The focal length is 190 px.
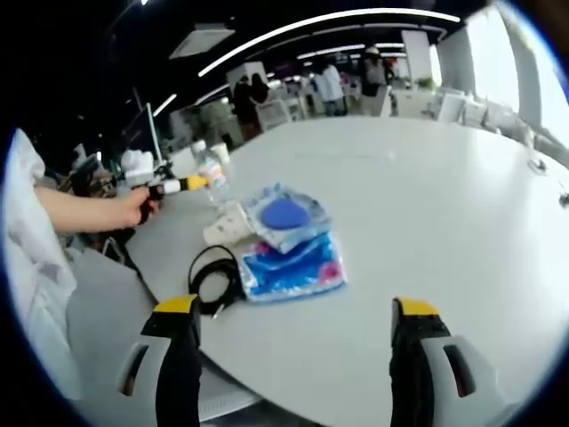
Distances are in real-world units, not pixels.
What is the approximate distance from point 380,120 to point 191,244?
975 millimetres

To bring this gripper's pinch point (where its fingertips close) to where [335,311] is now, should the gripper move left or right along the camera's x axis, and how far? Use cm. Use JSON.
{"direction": "right", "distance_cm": 3.9}

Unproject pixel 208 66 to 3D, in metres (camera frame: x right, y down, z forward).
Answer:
(-2.149, -3.825, 3.255)

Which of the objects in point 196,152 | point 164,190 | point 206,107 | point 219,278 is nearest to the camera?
point 219,278

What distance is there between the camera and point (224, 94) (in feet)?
12.991

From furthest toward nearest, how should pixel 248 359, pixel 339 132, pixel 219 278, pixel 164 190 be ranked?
pixel 339 132 → pixel 164 190 → pixel 219 278 → pixel 248 359

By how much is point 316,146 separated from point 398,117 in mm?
585

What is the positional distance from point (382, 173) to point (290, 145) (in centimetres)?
43.5

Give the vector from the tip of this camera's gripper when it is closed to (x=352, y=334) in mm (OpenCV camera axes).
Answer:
(55, 76, 45)

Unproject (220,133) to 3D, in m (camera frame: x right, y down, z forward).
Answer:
(-1.935, -2.226, 4.428)

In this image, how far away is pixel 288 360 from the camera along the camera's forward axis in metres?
0.165

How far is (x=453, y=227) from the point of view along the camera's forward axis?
0.233m

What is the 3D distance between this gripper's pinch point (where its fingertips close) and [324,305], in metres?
0.103

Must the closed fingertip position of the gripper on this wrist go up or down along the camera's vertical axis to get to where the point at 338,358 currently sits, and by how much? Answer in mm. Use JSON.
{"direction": "down", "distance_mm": 96}

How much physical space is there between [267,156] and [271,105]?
2390mm

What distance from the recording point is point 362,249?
0.262 m

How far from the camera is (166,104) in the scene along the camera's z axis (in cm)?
348.3

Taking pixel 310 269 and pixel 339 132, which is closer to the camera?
pixel 310 269

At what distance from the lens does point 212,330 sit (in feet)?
0.689

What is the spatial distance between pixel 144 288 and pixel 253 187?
1.274ft

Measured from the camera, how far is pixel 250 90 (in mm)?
2743

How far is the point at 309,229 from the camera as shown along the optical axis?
27.8 centimetres

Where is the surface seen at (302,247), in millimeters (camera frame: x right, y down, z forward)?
(13, 43, 259)

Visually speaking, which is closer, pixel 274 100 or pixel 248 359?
pixel 248 359

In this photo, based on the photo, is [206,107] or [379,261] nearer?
[379,261]

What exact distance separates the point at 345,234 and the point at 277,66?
386.1 centimetres

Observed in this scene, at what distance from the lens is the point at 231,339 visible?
7.74 inches
